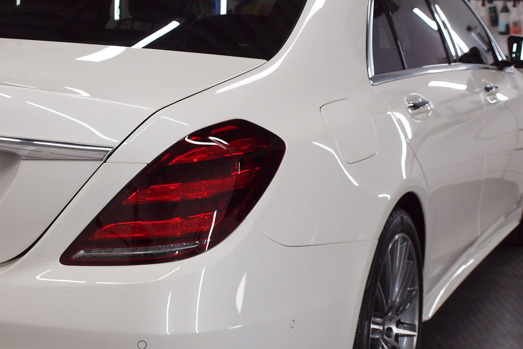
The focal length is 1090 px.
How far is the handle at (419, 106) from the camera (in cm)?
307.1
